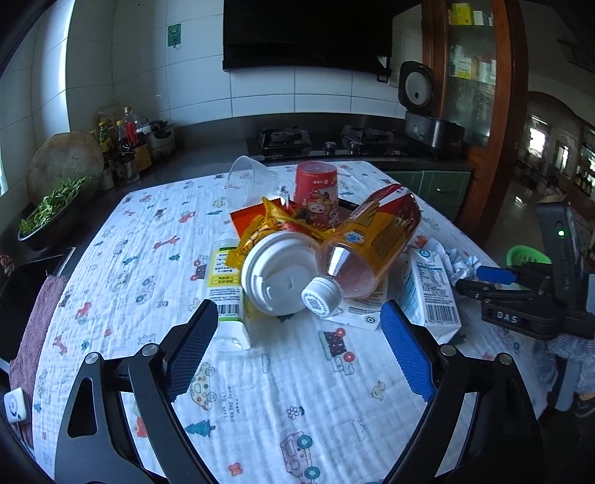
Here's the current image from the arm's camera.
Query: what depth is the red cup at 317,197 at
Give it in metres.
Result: 0.300 m
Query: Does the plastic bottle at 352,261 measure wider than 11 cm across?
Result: no
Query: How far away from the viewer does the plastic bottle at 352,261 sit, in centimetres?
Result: 18.4 cm
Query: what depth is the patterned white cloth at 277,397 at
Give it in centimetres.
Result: 17.1 cm
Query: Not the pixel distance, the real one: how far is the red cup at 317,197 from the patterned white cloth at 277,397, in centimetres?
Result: 24.1 cm
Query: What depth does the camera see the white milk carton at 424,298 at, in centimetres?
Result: 18.1 cm
